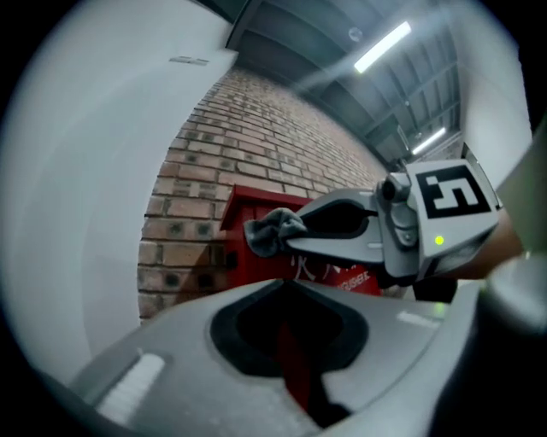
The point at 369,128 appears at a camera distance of 2060 millimetres.
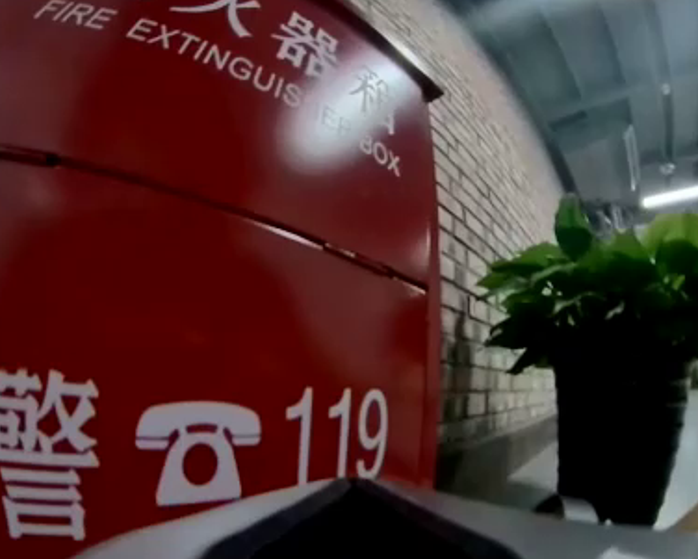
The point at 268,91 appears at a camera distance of 139 millimetres.
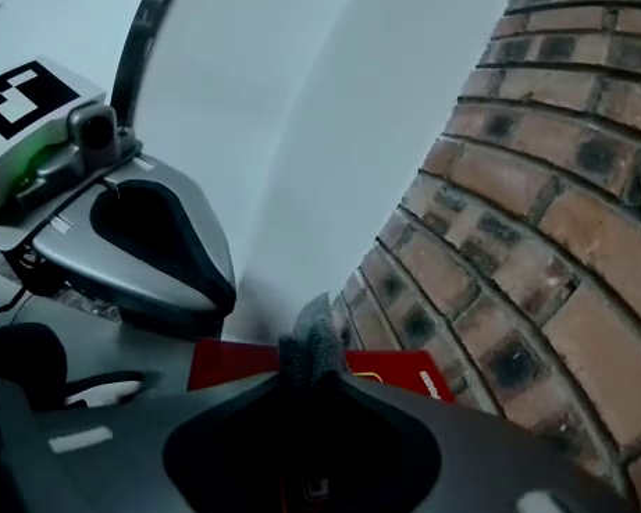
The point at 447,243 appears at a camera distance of 214 millimetres.
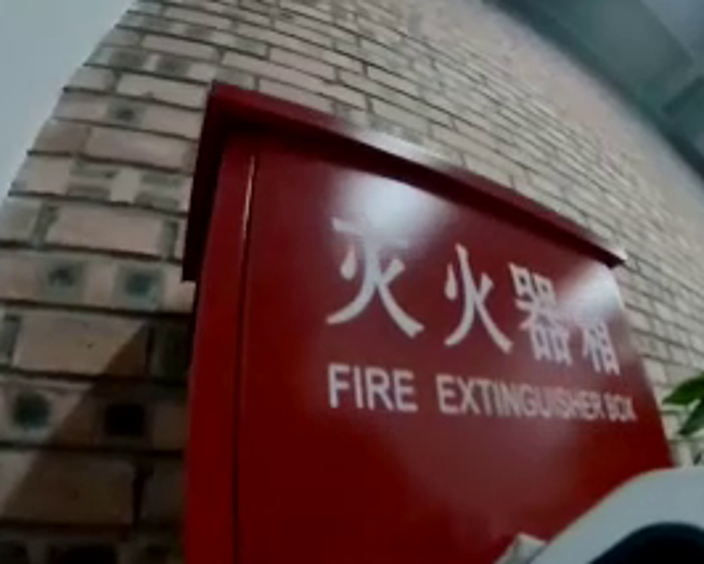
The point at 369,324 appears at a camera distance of 174 millimetres.
